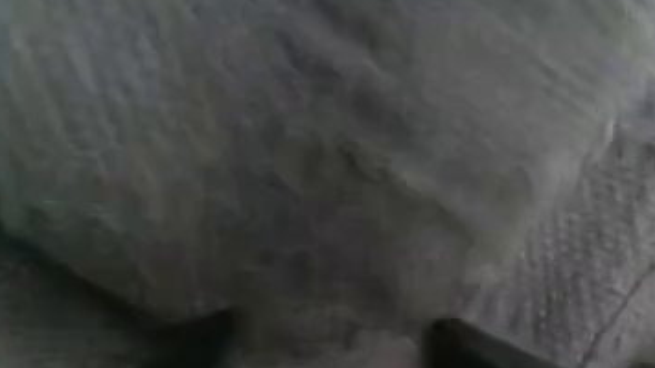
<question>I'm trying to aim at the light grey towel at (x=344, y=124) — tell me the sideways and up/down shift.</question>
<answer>Right 1 millimeter, up 38 millimeters</answer>
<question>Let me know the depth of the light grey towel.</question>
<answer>Roughly 103 millimeters</answer>
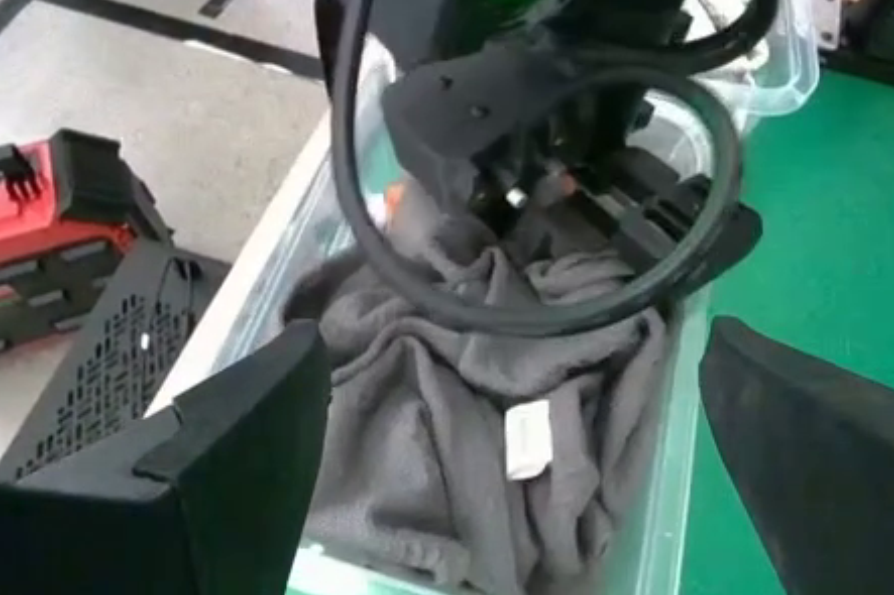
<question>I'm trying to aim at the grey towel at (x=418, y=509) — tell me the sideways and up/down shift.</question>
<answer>Left 24 millimeters, down 125 millimeters</answer>
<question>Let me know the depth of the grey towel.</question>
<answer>Roughly 247 millimeters</answer>
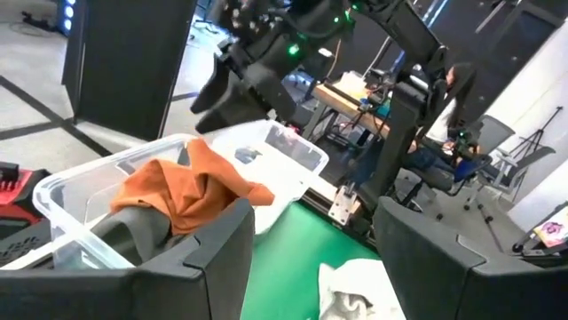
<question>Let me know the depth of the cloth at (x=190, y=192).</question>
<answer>Roughly 379 millimeters</answer>
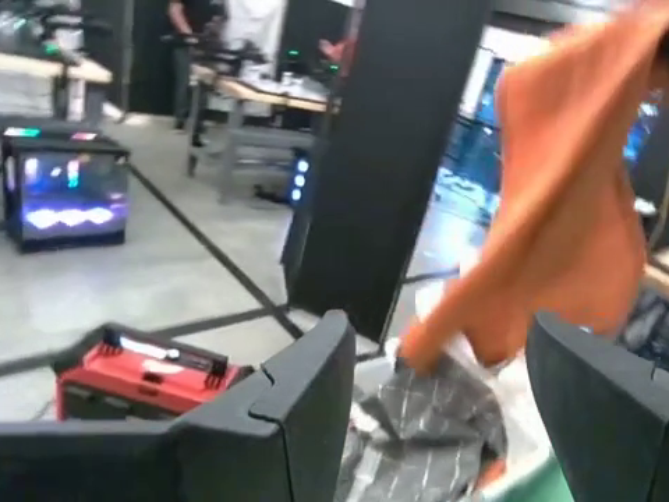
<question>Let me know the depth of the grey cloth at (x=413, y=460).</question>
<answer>Roughly 446 millimeters</answer>
